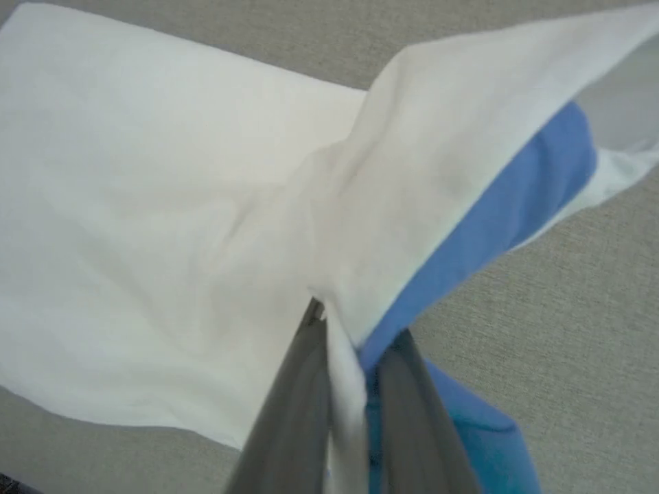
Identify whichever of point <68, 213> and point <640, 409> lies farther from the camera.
point <68, 213>

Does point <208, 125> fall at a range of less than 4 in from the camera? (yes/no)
no

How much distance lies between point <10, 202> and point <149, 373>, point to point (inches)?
5.2 in

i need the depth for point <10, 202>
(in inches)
7.8 in

